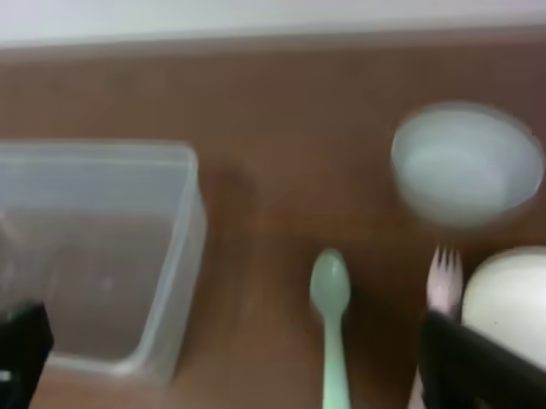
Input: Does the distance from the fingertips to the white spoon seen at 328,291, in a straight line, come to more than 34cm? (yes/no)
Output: No.
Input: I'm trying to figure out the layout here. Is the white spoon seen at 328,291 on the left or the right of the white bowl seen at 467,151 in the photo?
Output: Left.
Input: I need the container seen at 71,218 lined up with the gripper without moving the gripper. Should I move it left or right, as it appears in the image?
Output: Right.
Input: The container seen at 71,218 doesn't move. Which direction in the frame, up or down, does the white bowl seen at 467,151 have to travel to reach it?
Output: Down.
